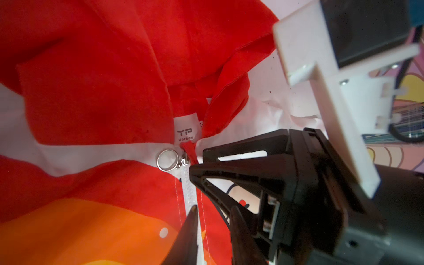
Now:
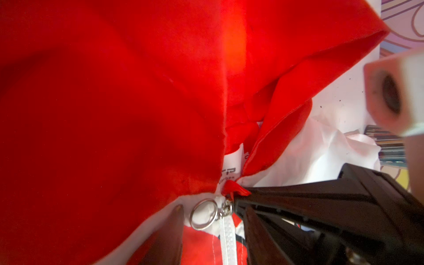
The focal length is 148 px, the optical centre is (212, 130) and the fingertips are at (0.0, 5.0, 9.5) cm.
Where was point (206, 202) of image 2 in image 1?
[169, 151]
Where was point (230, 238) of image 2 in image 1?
[190, 183]
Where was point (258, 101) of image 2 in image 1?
[207, 83]
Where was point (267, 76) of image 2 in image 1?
[211, 64]
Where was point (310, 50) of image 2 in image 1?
[238, 45]
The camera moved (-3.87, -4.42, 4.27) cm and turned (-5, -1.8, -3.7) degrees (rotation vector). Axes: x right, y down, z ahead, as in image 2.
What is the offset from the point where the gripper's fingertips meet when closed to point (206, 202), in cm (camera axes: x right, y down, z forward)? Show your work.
Match in image 1: (169, 151)
Lens distortion: small
Corrected for the turn = (169, 151) rotated by (5, 1.8, 3.7) degrees = (173, 135)
Disparity in y = 135 − 202 = -67 px
Pixels from centre = 135 − 130 = 5 px
Depth = (focal length × move down − pixels from centre × move ahead) / disparity = (148 × (-4.42) − 5 × 4.27) / (-67) = (-654.16 − 21.35) / (-67) = -675.51 / (-67) = 10.1 cm
Right of the camera ≈ -0.4 cm
Down from the camera ≈ 4.6 cm
From the fingertips = (right, down, depth) − fingertips = (-0.4, 4.6, 10.1) − (0.0, 5.0, 9.5) = (-0.4, -0.4, 0.6) cm
If I closed now, would that point be between the fingertips? maybe
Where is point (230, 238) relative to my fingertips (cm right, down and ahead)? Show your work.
Match in image 1: (190, 183)
Lens distortion: small
Corrected for the turn = (190, 183) rotated by (5, 1.8, 3.7) degrees = (192, 167)
Disparity in y = 167 − 238 = -71 px
Pixels from centre = 167 − 130 = 37 px
Depth = (focal length × move down − pixels from centre × move ahead) / disparity = (148 × (-4.42) − 37 × 4.27) / (-71) = (-654.16 − 157.99) / (-71) = -812.15 / (-71) = 11.4 cm
Right of the camera ≈ 1.4 cm
Down from the camera ≈ 7.8 cm
From the fingertips = (right, down, depth) − fingertips = (1.4, 7.8, 11.4) − (0.0, 5.0, 9.5) = (1.4, 2.8, 1.9) cm
If I closed now, would that point be between the fingertips? no
